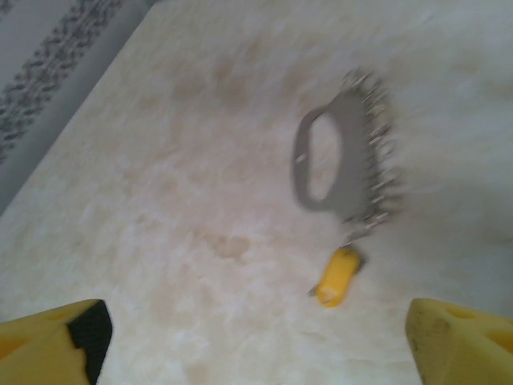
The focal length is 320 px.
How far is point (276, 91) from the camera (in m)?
0.388
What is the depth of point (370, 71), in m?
0.334
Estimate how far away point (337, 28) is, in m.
0.389
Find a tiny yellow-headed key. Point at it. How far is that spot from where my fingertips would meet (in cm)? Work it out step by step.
Where the fingertips would meet: at (258, 315), depth: about 9.3 cm
Tiny yellow-headed key: at (345, 264), depth: about 24.9 cm
Ahead = object depth - fingertip depth = 24.9 - 9.3 = 15.6 cm
Right of the fingertips: about 6.9 cm
Down from the fingertips: about 1.9 cm
Straight-line distance = sqrt(ahead^2 + right^2 + down^2) = sqrt(15.6^2 + 6.9^2 + 1.9^2) = 17.2 cm
